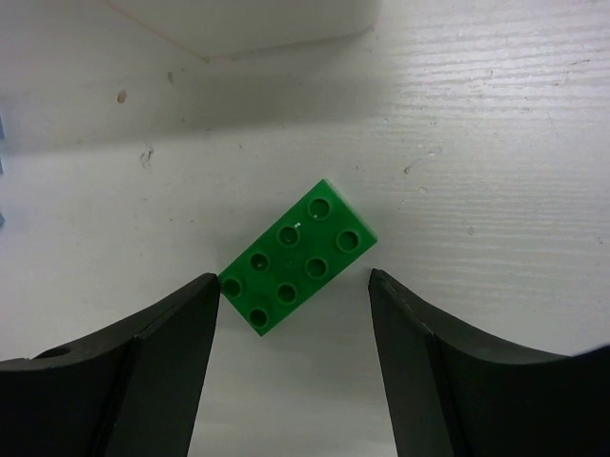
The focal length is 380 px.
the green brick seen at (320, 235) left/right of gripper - Right
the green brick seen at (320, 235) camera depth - 14.2 centimetres
